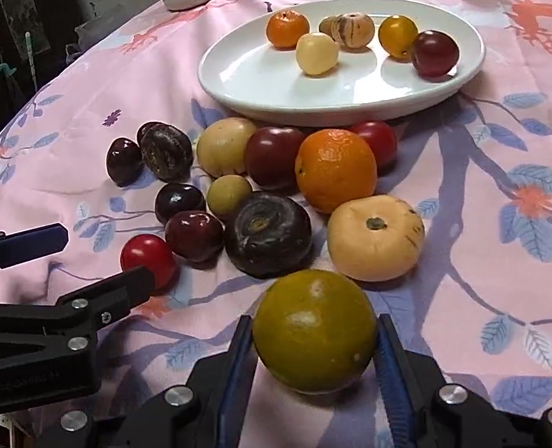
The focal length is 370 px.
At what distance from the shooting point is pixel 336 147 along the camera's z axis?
181 mm

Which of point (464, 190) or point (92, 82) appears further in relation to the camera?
point (92, 82)

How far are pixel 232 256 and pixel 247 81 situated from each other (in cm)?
20.2

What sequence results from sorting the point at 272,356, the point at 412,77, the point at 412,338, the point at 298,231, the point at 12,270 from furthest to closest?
the point at 412,77
the point at 12,270
the point at 298,231
the point at 412,338
the point at 272,356

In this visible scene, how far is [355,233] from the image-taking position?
0.162 meters

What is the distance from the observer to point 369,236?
6.24 inches

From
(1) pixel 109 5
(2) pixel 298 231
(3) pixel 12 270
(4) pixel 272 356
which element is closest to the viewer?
(4) pixel 272 356

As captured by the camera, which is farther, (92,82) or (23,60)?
(23,60)

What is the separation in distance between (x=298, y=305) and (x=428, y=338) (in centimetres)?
7.8

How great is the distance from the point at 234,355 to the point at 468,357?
0.339 feet

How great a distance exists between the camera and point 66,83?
497mm

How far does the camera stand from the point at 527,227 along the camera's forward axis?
0.165 metres

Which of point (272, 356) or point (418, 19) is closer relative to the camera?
point (272, 356)

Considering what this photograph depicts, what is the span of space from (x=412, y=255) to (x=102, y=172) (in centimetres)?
26.3

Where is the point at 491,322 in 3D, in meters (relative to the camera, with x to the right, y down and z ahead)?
(0.095, 0.044, 0.139)

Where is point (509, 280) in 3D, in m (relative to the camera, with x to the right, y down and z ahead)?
(0.111, 0.027, 0.149)

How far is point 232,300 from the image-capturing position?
0.180m

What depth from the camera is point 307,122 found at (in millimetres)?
236

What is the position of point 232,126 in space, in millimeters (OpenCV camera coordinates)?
(-29, -64, 236)

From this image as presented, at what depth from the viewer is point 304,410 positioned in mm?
119

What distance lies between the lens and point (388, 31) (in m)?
0.284

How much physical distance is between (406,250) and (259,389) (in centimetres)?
8.5

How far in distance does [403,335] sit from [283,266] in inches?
2.59
